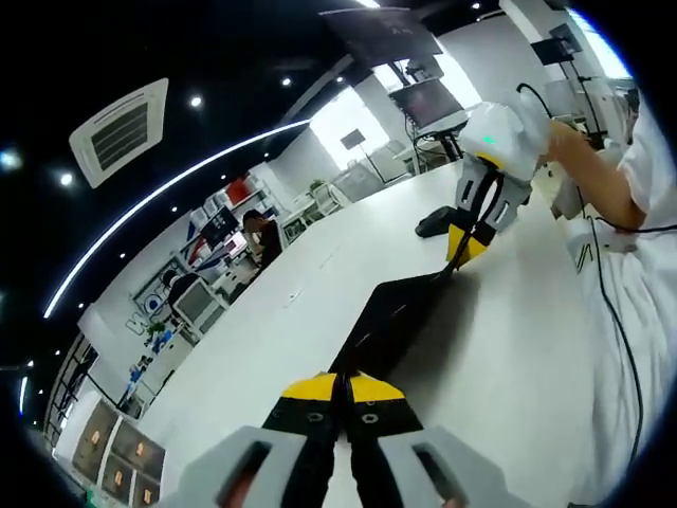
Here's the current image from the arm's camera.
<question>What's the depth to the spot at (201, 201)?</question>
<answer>about 4.4 m</answer>
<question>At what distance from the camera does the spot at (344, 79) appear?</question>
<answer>about 3.5 m</answer>
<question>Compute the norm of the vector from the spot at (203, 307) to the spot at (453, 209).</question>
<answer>about 2.3 m</answer>
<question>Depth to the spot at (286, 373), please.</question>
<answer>about 0.3 m</answer>
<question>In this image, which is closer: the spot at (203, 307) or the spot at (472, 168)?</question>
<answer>the spot at (472, 168)</answer>
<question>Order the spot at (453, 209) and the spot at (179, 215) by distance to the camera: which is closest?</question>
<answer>the spot at (453, 209)</answer>
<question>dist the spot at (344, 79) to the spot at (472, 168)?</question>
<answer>about 5.1 m</answer>
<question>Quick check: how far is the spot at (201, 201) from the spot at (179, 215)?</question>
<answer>about 0.7 m</answer>
